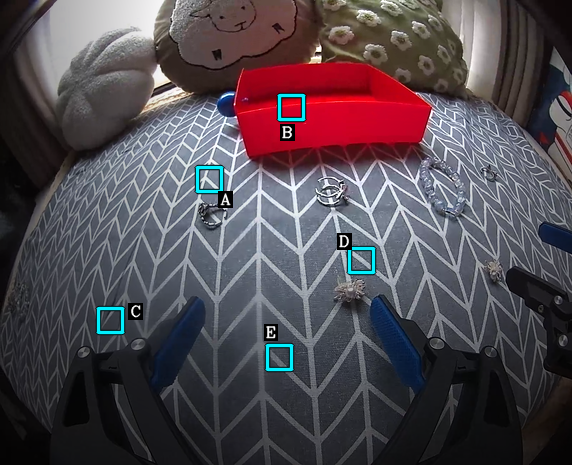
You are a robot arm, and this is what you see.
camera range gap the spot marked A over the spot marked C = 7 cm.
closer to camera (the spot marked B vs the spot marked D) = The spot marked D.
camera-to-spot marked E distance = 11 cm.
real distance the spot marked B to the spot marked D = 14 cm.
